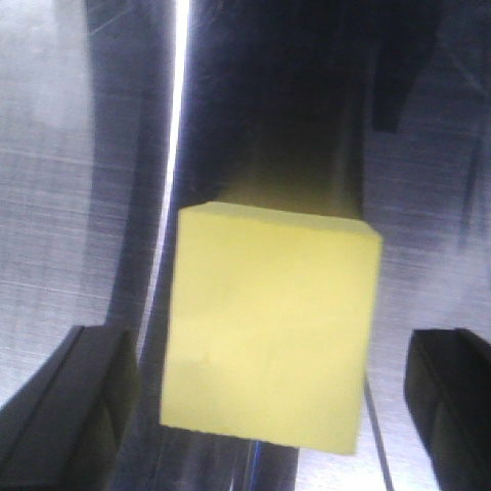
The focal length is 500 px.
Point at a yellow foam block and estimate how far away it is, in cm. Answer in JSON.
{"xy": [274, 286], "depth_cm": 14.0}
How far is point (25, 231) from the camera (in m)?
0.21
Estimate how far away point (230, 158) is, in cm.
19.7
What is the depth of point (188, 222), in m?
0.14
